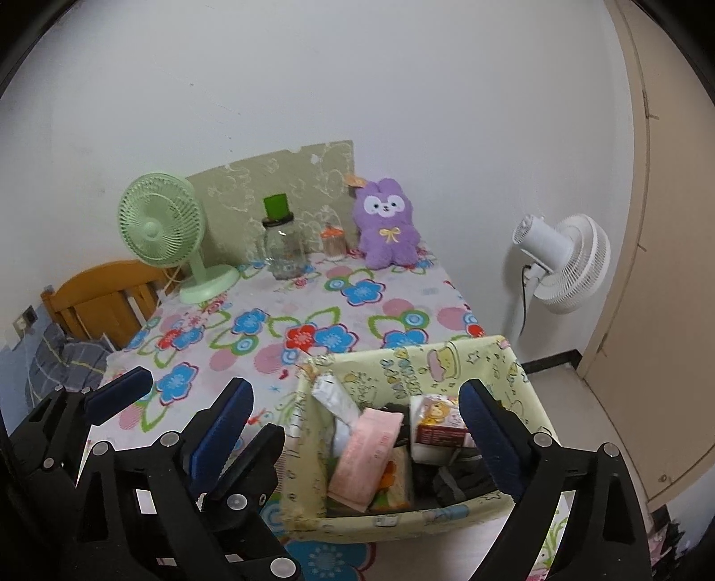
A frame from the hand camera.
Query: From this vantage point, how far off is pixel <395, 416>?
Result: 229 mm
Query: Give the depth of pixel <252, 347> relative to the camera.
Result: 426 mm
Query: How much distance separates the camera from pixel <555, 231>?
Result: 551 mm
